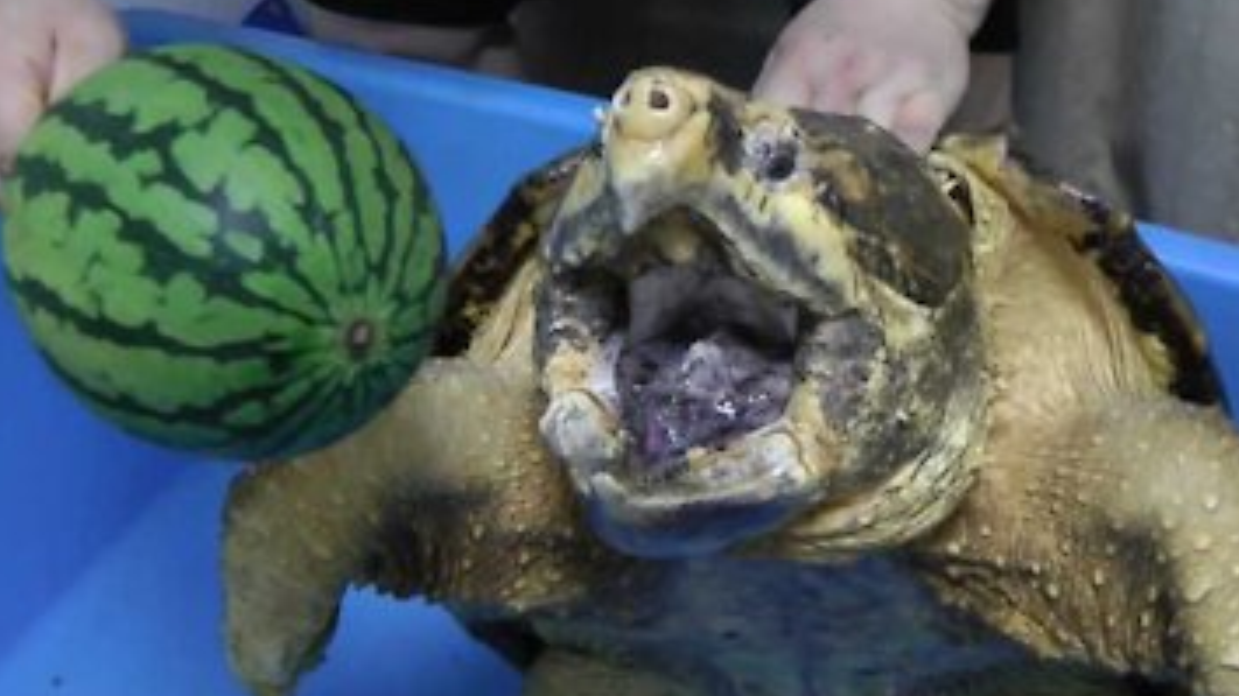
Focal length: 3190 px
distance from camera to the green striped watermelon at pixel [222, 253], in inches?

54.5 inches.

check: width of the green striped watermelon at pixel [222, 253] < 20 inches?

Yes.

